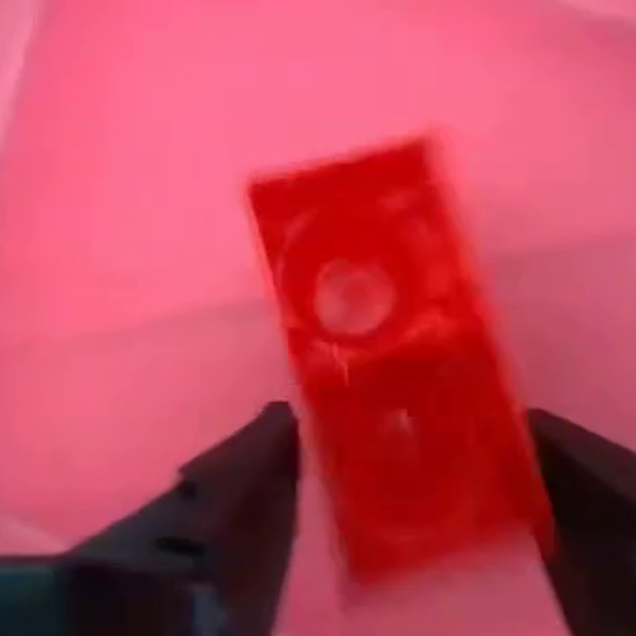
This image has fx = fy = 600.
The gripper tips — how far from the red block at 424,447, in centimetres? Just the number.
1.7
